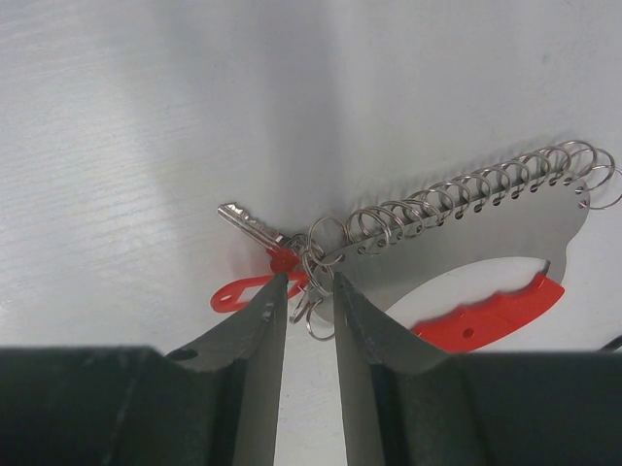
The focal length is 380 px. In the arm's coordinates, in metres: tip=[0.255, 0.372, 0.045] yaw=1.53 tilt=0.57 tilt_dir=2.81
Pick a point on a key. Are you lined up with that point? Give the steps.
Key: pixel (284, 248)
Where the gripper would land: (298, 255)
Offset right in the image: about -0.006 m
Offset up in the image: about 0.004 m
Image right, in the arm's axes = (cos(yaw), sin(yaw)) = (cos(1.53), sin(1.53)) = (0.041, 0.999)
Image up, in the arm's axes = (-sin(yaw), cos(yaw)) = (-0.999, 0.041)
Move = offset right * image right + offset up * image up = -0.006 * (0.041, 0.999) + 0.004 * (-0.999, 0.041) = (-0.004, -0.006) m
Goal = tip + move = (0.255, 0.372) + (-0.004, -0.006) = (0.251, 0.366) m
Length of the move = sqrt((-0.004)^2 + (-0.006)^2) = 0.007 m
Lined up (within 0.02 m)? 0.007 < 0.02, so yes
